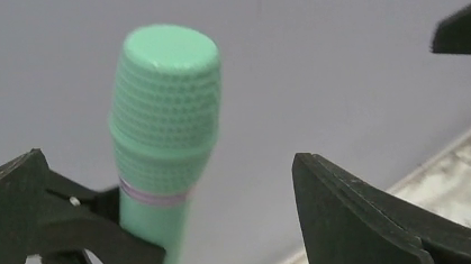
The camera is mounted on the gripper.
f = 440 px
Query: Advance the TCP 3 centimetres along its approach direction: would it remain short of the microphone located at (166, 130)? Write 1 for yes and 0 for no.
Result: 0
